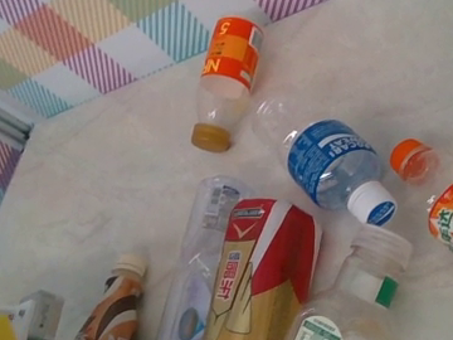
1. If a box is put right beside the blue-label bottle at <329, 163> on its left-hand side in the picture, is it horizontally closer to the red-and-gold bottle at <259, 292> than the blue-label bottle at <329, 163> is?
yes
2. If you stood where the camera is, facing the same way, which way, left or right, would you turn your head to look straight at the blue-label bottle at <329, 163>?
right
